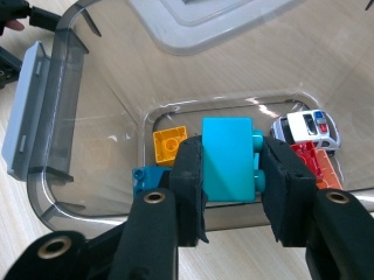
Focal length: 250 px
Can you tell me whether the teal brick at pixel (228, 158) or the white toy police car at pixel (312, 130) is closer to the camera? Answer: the teal brick
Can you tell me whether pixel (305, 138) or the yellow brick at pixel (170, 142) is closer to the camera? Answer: pixel (305, 138)
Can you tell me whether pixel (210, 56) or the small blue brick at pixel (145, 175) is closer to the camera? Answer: the small blue brick at pixel (145, 175)
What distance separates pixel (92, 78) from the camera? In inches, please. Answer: approximately 7.6 inches
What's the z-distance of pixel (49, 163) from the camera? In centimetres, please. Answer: approximately 13.6 centimetres
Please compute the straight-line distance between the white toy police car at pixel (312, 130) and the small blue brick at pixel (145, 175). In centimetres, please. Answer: approximately 15.0 centimetres
